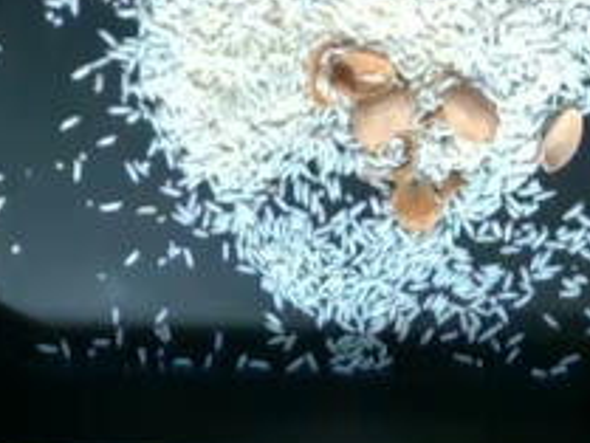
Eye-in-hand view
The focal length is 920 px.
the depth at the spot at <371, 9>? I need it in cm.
26.0

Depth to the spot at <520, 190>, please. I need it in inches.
10.9

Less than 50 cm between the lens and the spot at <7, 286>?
Yes.

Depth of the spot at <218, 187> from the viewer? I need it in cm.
27.4

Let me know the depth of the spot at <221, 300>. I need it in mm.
284

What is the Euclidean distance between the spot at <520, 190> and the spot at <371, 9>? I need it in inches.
2.7

